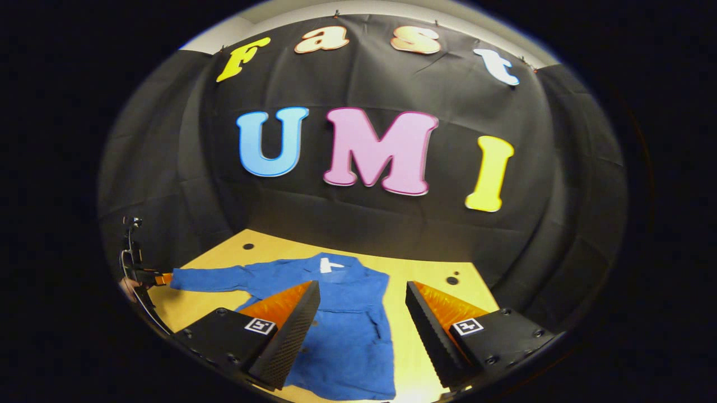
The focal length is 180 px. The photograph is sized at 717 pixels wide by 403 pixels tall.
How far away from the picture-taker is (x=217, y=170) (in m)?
0.65

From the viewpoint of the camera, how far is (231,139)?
0.59m

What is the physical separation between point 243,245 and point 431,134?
2.927 feet

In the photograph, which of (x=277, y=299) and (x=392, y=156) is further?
(x=392, y=156)

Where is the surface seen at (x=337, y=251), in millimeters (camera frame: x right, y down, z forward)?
(-97, 220, 742)

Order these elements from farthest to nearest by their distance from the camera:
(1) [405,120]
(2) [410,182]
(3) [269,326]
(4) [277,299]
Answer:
(2) [410,182]
(1) [405,120]
(4) [277,299]
(3) [269,326]

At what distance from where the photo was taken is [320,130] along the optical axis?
53.8 centimetres

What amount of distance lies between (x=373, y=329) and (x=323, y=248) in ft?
1.55

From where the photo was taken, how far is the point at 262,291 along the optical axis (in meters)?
0.42

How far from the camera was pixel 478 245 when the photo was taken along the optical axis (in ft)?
2.03

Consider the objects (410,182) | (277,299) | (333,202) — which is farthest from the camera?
(333,202)

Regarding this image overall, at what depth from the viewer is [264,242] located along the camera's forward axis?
72.0cm

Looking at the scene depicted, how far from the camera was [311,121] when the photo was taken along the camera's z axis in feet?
1.73

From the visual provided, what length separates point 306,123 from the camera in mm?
533

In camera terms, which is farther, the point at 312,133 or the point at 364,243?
the point at 364,243

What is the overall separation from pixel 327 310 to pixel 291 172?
0.54 metres

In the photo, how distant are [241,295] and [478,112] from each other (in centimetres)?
100.9

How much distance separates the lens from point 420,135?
19.26 inches

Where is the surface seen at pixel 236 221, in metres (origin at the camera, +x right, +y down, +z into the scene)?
(-0.684, 0.096, 0.809)

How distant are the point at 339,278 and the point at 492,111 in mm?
854

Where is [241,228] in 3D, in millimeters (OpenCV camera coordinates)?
(-660, 139, 824)

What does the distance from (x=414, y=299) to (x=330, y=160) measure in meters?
0.55

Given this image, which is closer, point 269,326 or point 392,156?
point 269,326
